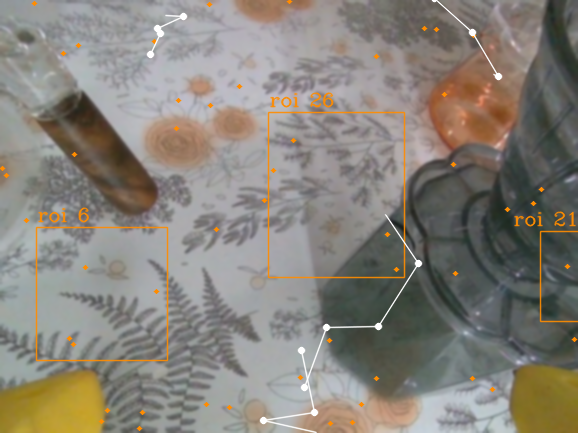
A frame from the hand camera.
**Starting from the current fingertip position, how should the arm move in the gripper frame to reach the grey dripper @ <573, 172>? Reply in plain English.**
61 mm right, 44 mm up and 21 mm forward to get there.

